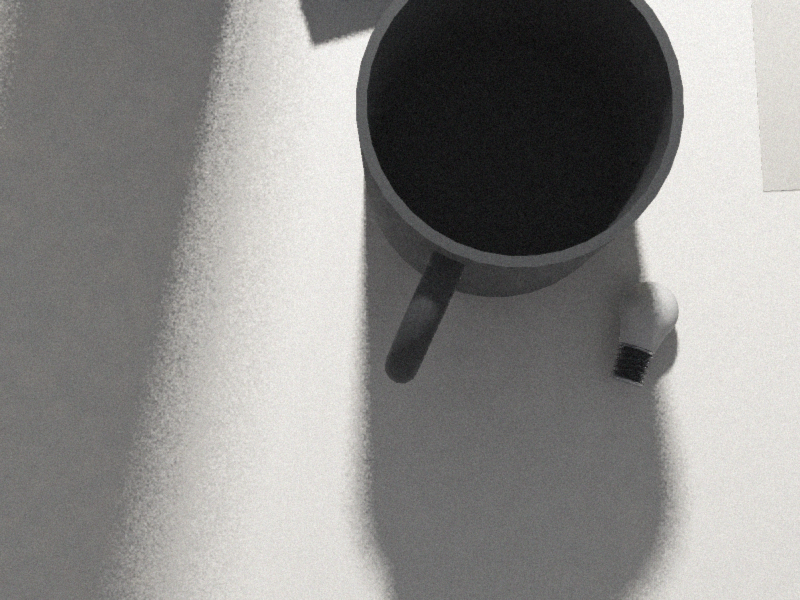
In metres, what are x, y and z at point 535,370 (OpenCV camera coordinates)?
(0.045, 0.023, 0.532)

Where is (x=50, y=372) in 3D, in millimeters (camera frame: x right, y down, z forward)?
(-116, 24, 532)

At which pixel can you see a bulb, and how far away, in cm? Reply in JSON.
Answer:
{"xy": [643, 328], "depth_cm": 51.6}

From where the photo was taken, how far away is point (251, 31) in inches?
21.28

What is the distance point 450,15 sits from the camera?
19.05 inches

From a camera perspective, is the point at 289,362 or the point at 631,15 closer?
the point at 631,15

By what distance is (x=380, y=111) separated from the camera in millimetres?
515

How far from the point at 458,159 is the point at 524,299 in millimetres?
52

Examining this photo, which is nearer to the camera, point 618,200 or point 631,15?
point 631,15

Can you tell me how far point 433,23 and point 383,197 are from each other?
2.99 inches

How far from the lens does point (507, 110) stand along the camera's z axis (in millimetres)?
534

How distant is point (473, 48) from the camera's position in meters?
0.54

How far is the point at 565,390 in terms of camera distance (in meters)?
0.53

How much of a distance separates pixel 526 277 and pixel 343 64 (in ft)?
0.40

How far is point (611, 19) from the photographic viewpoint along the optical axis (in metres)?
0.46

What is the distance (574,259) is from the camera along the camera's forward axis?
0.43 m

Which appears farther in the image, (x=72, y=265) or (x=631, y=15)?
(x=72, y=265)

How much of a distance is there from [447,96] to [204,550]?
0.560 ft
